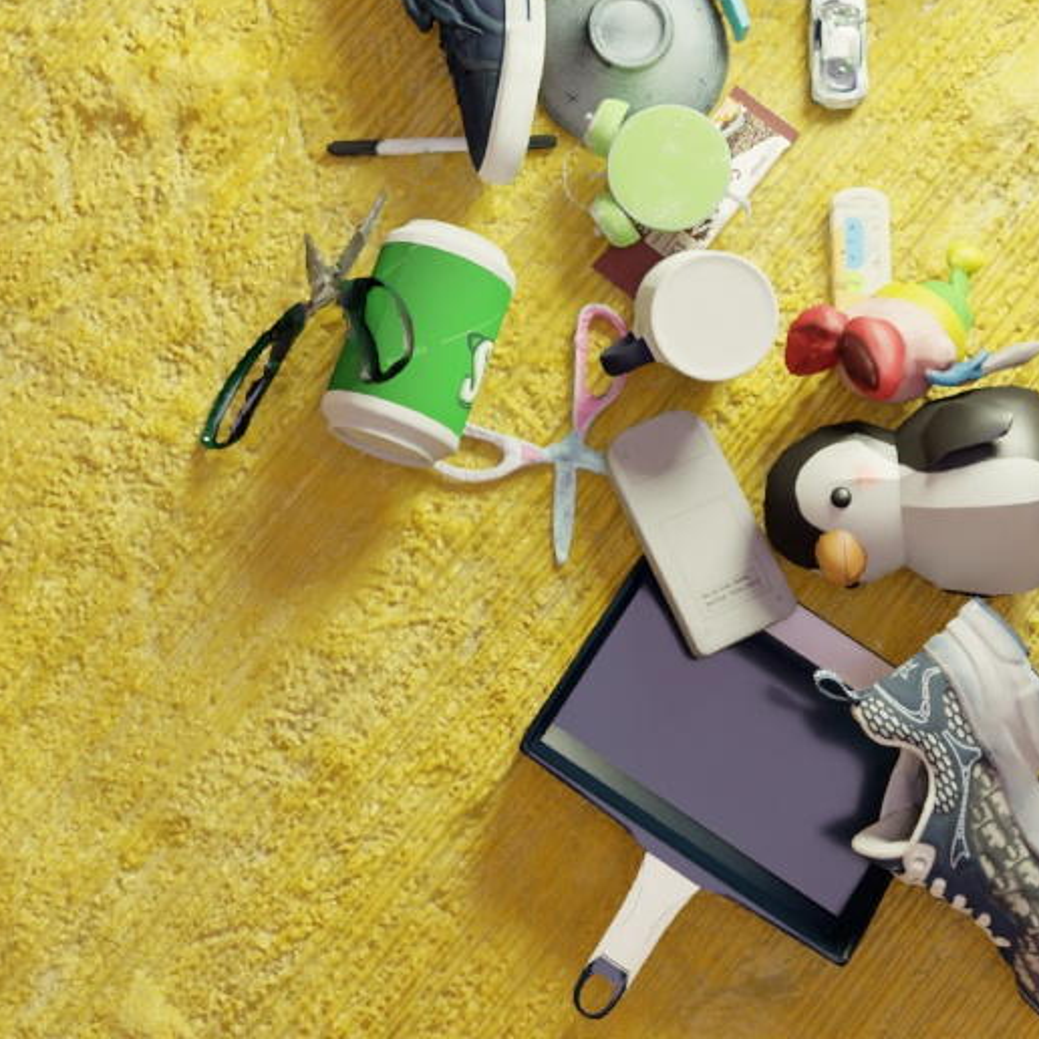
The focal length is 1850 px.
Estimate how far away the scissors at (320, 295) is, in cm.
113.1
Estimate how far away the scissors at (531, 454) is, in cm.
119.3
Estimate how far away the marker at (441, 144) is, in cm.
121.9
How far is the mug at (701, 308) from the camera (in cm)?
115.7
